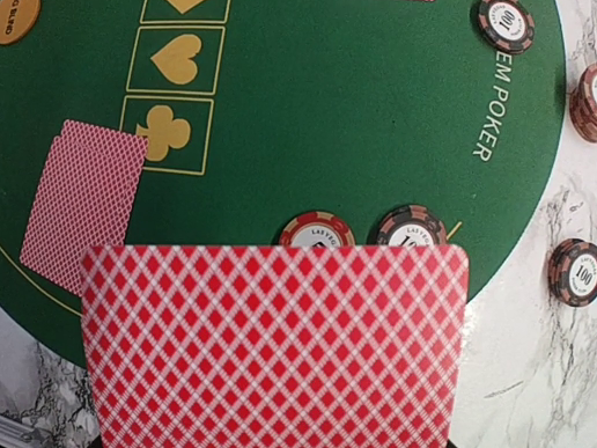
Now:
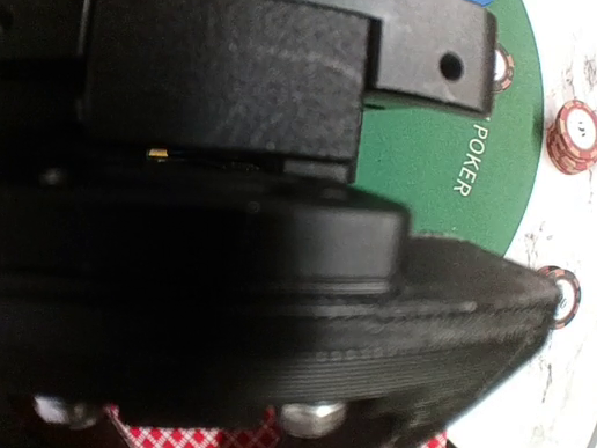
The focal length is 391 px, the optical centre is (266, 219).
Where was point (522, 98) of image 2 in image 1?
[543, 60]
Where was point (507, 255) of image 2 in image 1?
[529, 227]
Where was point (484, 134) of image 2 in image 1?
[504, 96]
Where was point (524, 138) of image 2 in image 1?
[546, 102]
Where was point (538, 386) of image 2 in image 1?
[559, 366]
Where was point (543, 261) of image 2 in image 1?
[566, 233]
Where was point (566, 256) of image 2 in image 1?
[590, 228]
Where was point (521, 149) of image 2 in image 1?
[543, 114]
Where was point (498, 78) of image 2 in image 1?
[518, 37]
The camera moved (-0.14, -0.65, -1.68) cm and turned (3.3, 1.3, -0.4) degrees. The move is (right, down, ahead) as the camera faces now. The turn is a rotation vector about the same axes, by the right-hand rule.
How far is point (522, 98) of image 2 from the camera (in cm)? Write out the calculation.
Same point in image 1: (543, 60)
Lens distortion: too large to triangulate
Depth ~ 21.5 cm
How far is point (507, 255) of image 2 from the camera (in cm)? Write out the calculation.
Same point in image 1: (529, 227)
Lens distortion: too large to triangulate
Depth ~ 21.6 cm
